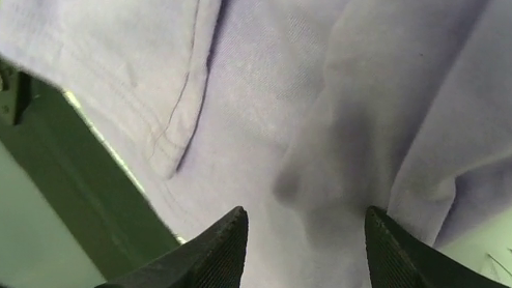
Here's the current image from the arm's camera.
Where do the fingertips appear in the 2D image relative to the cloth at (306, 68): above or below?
Below
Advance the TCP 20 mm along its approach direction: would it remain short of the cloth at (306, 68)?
Yes
